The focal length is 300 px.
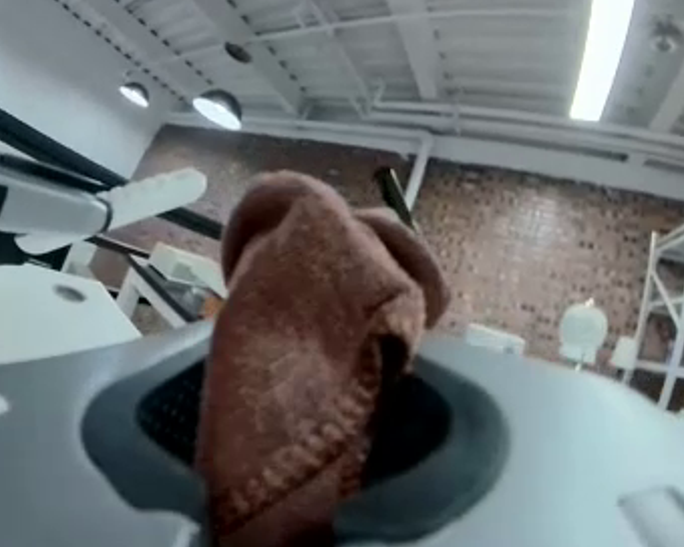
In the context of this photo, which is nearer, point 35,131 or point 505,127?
point 35,131

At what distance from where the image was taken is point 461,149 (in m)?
2.64

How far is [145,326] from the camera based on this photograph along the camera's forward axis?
247.2 centimetres

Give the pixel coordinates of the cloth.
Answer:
(298, 375)

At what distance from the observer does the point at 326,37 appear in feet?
6.57

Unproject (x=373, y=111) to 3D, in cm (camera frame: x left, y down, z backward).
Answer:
(-35.1, -157.3, -272.6)

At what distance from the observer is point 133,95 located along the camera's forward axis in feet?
11.43

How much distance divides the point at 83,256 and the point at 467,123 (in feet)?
18.64

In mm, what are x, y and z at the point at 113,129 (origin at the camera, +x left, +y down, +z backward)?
(4228, -2404, -4201)

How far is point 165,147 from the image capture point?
4.86m

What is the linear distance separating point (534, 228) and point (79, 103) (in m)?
6.61

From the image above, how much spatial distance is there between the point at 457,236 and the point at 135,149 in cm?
581.4

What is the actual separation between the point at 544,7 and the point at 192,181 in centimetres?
238.3

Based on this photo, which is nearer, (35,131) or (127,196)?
(127,196)

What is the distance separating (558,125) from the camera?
1.98m

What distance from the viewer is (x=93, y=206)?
0.14 m

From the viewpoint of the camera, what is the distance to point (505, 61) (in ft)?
6.20

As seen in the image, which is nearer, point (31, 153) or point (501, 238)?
point (31, 153)
